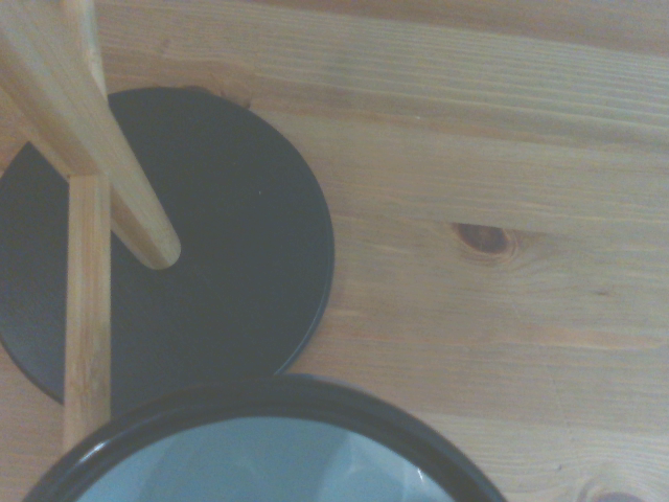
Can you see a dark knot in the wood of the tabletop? Yes, there is a dark brown knot in the wood on the right side.
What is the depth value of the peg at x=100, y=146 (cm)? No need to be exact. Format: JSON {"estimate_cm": 16}
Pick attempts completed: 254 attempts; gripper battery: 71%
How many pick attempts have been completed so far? 254 attempts
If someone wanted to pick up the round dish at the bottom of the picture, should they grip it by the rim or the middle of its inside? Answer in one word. Rim
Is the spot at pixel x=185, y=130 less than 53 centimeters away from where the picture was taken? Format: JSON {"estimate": true}
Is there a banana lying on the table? No, there isn't.
